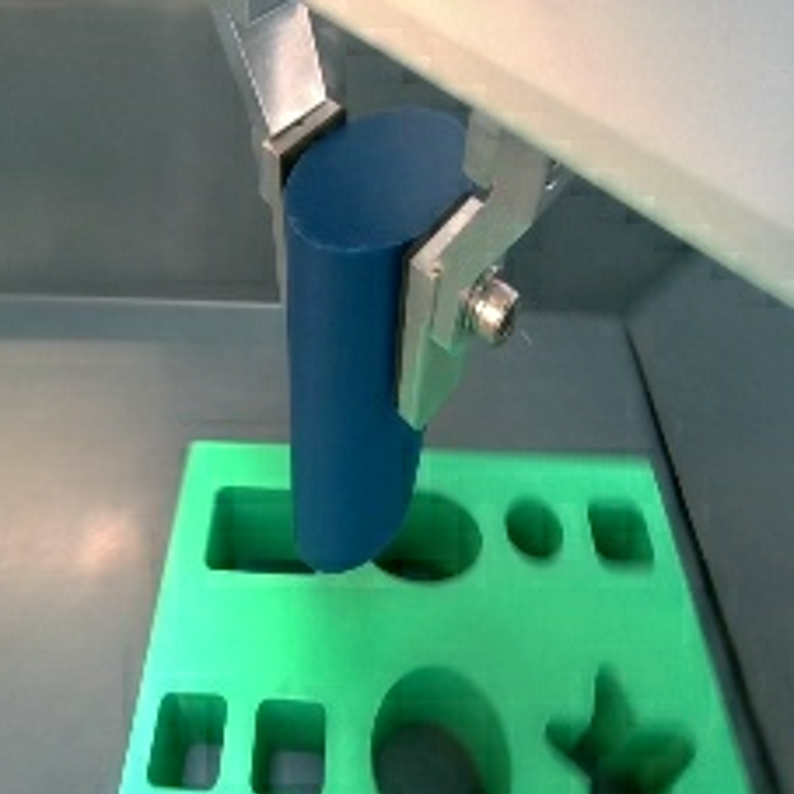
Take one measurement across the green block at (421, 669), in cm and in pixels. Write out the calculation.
Actual size ≈ 22.8 cm
Edges: (145, 669), (708, 669)
Size in pixels = 708 − 145 = 563 px
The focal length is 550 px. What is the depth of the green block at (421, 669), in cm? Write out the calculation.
Distance from the camera = focal length × actual size / size in pixels = 550 × 22.8 / 563 = 22.3 cm
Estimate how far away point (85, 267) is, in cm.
39.8
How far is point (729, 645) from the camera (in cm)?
27.2
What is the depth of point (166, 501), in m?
0.319
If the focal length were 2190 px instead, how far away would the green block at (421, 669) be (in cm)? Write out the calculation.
Distance from the camera = focal length × actual size / size in pixels = 2190 × 22.8 / 563 = 88.7 cm
